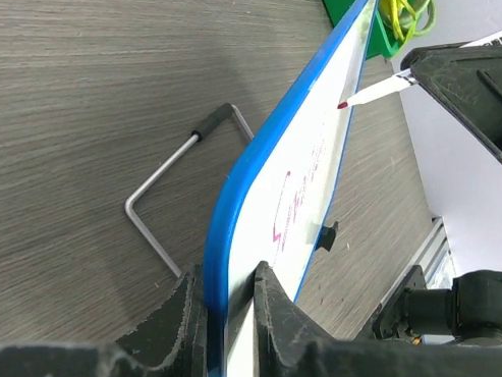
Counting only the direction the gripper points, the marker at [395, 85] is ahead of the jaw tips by 13.3 cm.
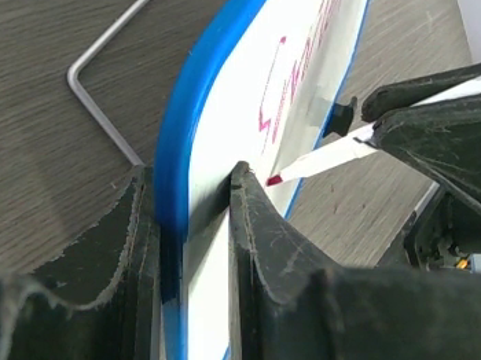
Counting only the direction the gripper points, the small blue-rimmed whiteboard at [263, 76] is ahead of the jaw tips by 1.5 cm.
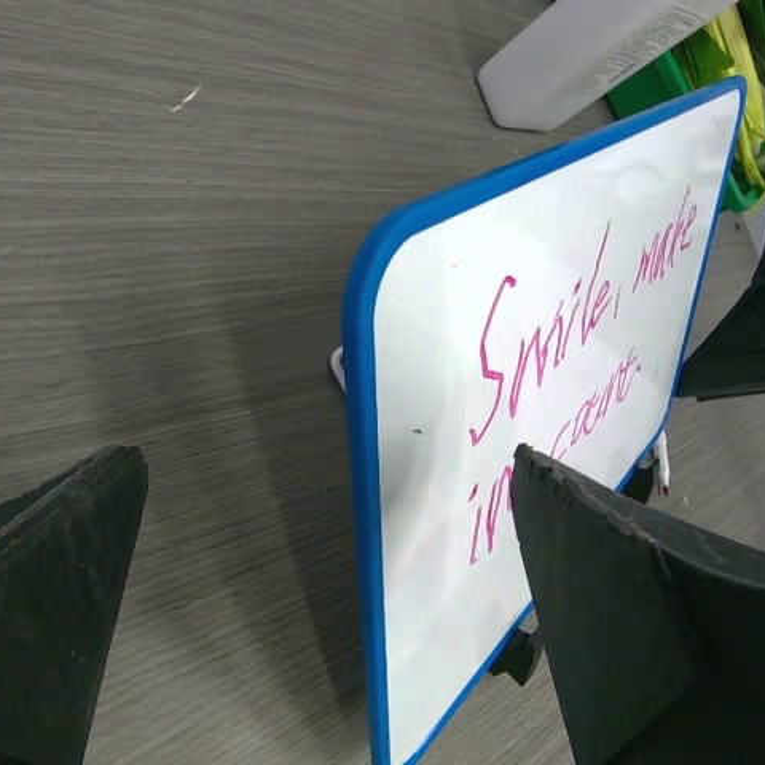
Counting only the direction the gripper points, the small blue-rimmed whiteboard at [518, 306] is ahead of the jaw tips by 5.8 cm.
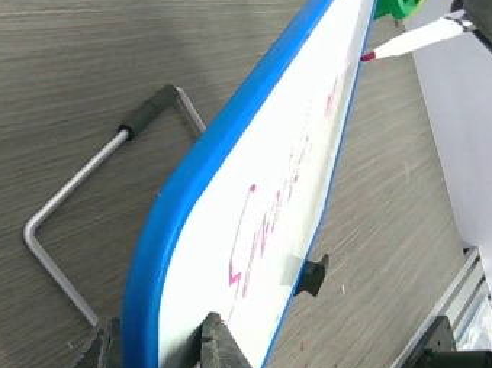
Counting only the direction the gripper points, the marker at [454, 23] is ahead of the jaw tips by 15.4 cm.
